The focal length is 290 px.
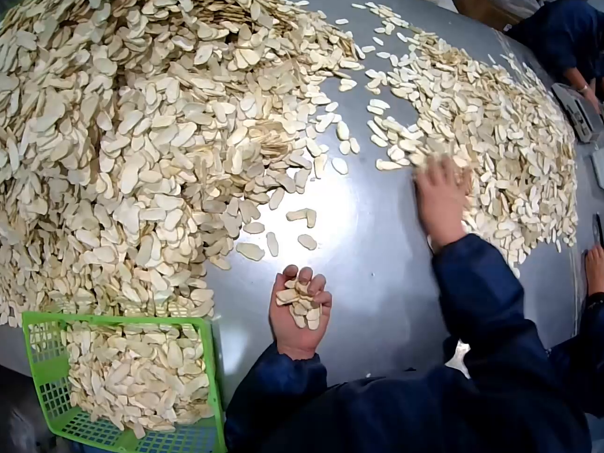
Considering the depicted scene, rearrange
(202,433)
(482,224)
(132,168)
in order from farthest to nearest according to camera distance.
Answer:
1. (482,224)
2. (202,433)
3. (132,168)

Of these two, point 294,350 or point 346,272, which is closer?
point 294,350

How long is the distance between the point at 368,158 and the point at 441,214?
0.163 m

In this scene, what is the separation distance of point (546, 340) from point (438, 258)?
409mm

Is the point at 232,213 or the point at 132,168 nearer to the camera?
the point at 132,168

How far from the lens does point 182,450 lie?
301mm

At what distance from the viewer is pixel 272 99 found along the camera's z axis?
0.482m

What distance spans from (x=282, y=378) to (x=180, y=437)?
8.33 inches

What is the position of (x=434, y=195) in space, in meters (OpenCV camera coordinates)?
(0.221, -0.055, 0.448)

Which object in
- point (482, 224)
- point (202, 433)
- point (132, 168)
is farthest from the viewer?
point (482, 224)

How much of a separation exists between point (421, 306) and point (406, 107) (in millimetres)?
405

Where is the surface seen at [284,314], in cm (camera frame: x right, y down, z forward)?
(-2.5, 12.0, 38.2)

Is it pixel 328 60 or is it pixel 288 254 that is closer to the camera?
pixel 288 254

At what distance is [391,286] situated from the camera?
1.492 feet

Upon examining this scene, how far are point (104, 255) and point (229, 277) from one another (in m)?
0.197

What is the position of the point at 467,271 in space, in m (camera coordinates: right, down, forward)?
(0.243, 0.064, 0.372)

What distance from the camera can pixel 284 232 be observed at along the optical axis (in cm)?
45.8

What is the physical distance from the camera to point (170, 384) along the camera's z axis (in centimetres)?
33.3

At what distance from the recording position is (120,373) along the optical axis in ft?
1.004

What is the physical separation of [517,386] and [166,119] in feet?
1.726

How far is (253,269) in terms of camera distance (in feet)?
1.447

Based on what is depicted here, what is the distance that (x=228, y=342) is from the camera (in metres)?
0.412

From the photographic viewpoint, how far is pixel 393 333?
43.8 cm
